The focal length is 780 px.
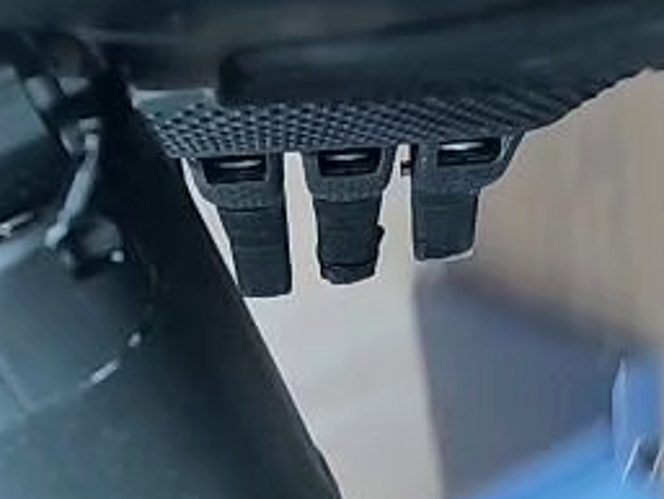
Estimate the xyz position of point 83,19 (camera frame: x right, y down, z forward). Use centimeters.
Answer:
(-1.8, -1.6, 5.7)

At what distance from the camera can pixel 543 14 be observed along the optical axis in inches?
2.55

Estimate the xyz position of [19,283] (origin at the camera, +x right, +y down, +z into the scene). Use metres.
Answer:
(-0.022, 0.002, 0.054)

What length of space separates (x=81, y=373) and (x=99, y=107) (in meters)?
0.020

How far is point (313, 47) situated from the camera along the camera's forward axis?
0.211 ft

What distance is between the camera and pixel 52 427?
5.7 centimetres

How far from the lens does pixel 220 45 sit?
0.205 feet

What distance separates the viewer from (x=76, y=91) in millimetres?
57

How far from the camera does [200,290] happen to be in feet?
0.208

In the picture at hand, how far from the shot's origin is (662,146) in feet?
1.409

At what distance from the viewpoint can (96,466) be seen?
59mm

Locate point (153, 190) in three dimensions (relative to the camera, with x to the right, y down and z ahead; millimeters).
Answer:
(-14, -5, 61)

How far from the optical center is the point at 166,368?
0.060 m

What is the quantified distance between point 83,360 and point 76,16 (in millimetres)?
25
